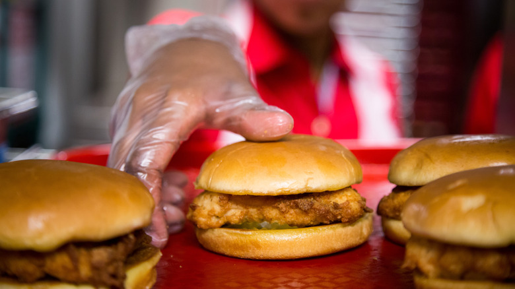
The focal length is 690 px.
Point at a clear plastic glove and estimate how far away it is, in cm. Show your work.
Location: (183, 107)
Opposite edges: (147, 231), (220, 22)
Size in the image = √((220 - 147)² + (231 - 22)²) = 221 px
Actual size ≈ 15.4 cm
Distance = focal length × actual size / size in the image = 690 × 15.4 / 221 = 48.1 cm
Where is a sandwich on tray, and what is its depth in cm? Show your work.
Location: (280, 199)
Opposite edges: (190, 204), (363, 198)
Size in the image = √((363 - 190)² + (204 - 198)²) = 173 px
Actual size ≈ 10.8 cm
Distance = focal length × actual size / size in the image = 690 × 10.8 / 173 = 43.1 cm
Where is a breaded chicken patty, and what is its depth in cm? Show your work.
Location: (277, 209)
Opposite edges: (187, 213), (368, 208)
Size in the image = √((368 - 187)² + (213 - 208)²) = 181 px
Actual size ≈ 11.4 cm
Distance = focal length × actual size / size in the image = 690 × 11.4 / 181 = 43.5 cm
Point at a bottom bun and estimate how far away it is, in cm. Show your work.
Location: (286, 241)
Opposite edges: (202, 245), (371, 233)
Size in the image = √((371 - 202)² + (245 - 233)²) = 169 px
Actual size ≈ 10.4 cm
Distance = focal length × actual size / size in the image = 690 × 10.4 / 169 = 42.5 cm
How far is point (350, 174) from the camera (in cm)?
44.1
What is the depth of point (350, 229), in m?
0.437
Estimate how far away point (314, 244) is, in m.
0.422
